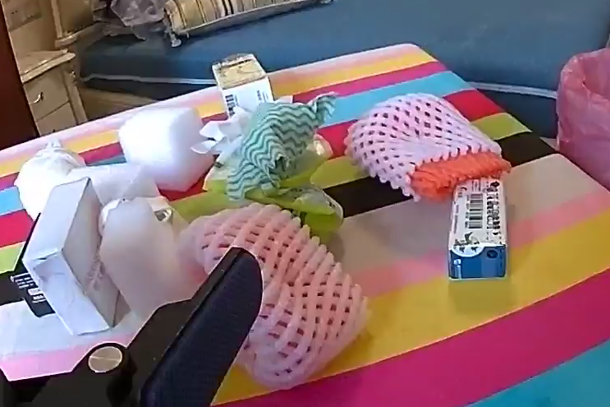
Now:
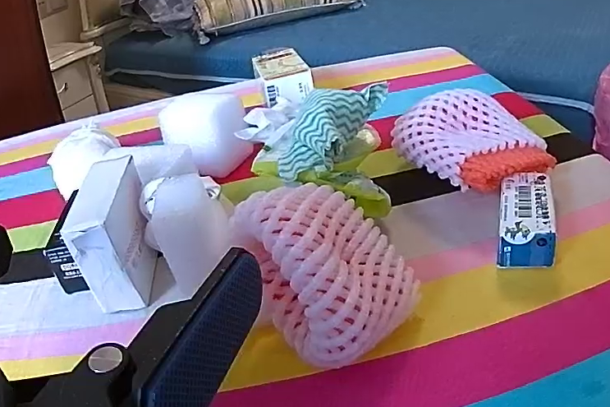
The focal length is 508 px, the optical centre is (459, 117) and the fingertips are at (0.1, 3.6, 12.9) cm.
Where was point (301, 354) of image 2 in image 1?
[253, 376]
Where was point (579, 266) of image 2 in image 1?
[534, 275]
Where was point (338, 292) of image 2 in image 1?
[280, 317]
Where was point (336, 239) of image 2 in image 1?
[278, 261]
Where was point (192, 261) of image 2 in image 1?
[143, 288]
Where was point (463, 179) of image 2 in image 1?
[414, 189]
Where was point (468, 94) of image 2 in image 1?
[420, 99]
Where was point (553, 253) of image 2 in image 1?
[505, 264]
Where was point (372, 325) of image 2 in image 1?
[317, 346]
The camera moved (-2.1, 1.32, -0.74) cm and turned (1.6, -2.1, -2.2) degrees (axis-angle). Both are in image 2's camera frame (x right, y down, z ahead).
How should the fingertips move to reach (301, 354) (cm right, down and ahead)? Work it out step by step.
Same point in image 1: (253, 376)
Lens distortion: too large to triangulate
Depth ≈ 21.6 cm
Right of the camera ≈ -7.6 cm
Down from the camera ≈ 11.4 cm
From the fingertips = (right, down, depth) - fingertips = (-7.6, 11.4, 21.6) - (0.1, 3.6, 12.9) = (-7.7, 7.8, 8.7) cm
Between the fingers? no
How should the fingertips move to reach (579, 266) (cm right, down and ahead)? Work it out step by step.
Same point in image 1: (534, 275)
Lens distortion: too large to triangulate
Depth ≈ 28.8 cm
Right of the camera ≈ 7.1 cm
Down from the camera ≈ 8.9 cm
From the fingertips = (right, down, depth) - fingertips = (7.1, 8.9, 28.8) - (0.1, 3.6, 12.9) = (7.0, 5.3, 15.9) cm
Between the fingers? no
